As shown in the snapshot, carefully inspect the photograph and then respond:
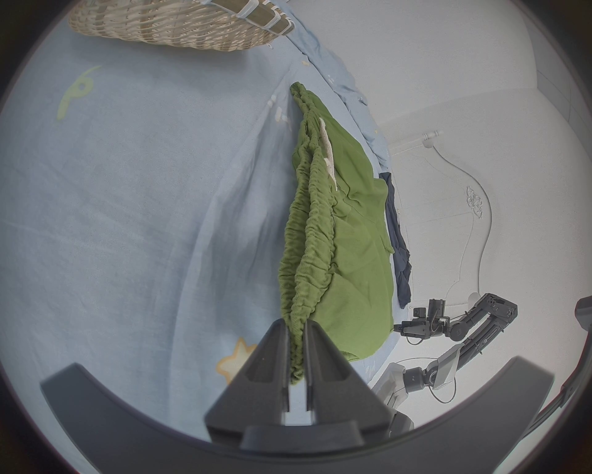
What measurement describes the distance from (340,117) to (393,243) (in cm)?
50.1

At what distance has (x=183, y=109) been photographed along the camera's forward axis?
0.267 ft

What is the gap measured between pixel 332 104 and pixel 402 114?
5.514 ft

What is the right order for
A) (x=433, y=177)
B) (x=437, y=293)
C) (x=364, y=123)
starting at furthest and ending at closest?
(x=433, y=177) → (x=437, y=293) → (x=364, y=123)

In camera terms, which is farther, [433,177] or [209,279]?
[433,177]

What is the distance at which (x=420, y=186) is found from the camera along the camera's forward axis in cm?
95.2

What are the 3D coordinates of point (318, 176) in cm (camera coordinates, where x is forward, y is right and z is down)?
(12.1, 1.7, -4.8)

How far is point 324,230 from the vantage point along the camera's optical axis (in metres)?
0.107

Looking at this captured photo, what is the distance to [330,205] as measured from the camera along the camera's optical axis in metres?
0.120

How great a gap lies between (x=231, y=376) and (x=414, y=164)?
4.957ft

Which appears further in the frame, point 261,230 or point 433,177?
point 433,177

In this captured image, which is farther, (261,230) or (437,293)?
(437,293)

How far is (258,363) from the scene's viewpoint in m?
0.053

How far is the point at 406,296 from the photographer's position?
21.96 inches

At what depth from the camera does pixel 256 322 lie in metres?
0.103

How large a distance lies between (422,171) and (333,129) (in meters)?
1.251

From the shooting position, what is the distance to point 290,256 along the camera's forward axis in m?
0.105

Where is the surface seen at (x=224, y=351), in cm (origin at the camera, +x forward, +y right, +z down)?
(8.1, -4.4, 7.0)

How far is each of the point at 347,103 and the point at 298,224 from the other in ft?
2.284

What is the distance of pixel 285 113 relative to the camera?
0.580 ft

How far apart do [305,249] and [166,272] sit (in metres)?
0.080

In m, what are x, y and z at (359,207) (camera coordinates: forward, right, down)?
(0.261, 0.108, -0.051)

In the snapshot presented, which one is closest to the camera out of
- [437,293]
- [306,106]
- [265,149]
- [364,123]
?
[265,149]
